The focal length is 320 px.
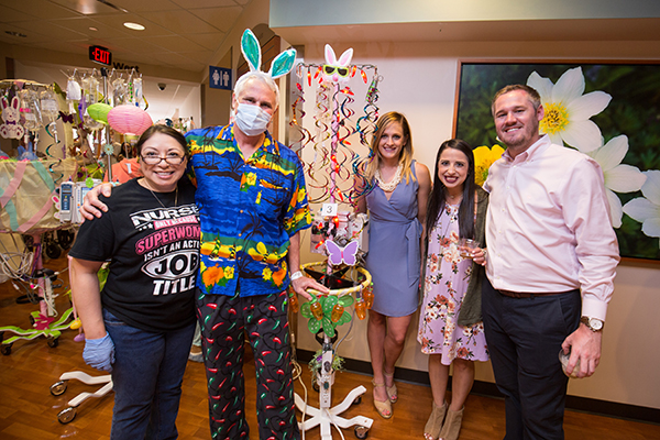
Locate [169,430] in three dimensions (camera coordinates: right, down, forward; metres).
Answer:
(-0.72, 0.95, 1.42)

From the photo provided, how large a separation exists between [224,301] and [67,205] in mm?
1418

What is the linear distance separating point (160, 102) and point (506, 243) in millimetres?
8412

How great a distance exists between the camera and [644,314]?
80.7 inches

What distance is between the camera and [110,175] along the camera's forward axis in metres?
1.85

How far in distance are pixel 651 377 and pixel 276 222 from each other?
104 inches

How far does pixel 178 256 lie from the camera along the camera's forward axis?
126 cm

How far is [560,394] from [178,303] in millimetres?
1602

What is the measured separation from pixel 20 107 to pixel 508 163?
3.29 metres

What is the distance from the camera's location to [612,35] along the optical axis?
6.09 feet

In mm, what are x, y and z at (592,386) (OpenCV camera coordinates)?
(1777, 1129, 2141)

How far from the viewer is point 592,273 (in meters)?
1.15

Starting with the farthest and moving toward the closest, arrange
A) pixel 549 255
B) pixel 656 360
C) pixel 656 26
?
pixel 656 360 → pixel 656 26 → pixel 549 255

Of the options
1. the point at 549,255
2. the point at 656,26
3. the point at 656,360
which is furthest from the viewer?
the point at 656,360

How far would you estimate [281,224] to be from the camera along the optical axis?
147 centimetres

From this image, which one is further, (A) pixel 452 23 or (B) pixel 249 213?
(A) pixel 452 23

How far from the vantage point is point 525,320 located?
1316 mm

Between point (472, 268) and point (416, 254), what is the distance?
33 centimetres

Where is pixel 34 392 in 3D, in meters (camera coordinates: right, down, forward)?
(-1.91, 1.11, 2.04)

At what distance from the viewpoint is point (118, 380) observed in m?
1.24

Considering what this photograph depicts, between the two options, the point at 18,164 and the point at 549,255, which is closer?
the point at 549,255

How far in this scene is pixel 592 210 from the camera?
1157mm

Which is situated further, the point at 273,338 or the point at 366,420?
the point at 366,420
